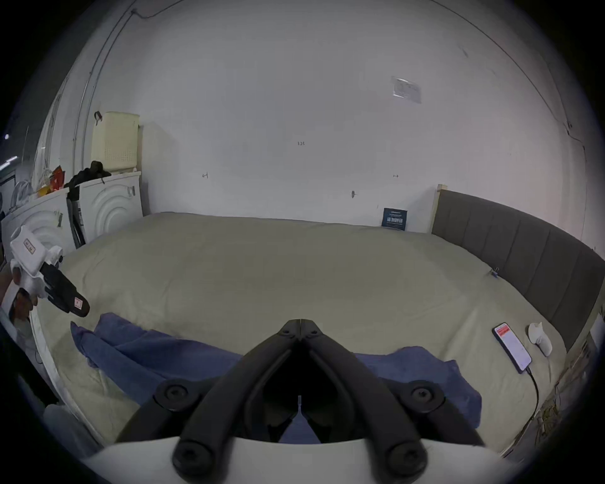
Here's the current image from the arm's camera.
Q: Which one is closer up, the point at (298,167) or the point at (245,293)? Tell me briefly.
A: Going with the point at (245,293).
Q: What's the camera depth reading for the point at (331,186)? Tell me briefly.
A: The point at (331,186) sits about 1.035 meters away.
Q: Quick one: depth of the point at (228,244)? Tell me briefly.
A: About 0.634 meters.
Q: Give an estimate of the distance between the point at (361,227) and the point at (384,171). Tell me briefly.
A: I'd say 0.389 meters.
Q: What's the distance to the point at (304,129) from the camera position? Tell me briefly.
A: It's 0.921 meters away.
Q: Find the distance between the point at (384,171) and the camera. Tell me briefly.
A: Approximately 0.979 meters.
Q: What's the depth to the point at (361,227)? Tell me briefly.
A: Around 1.001 meters.
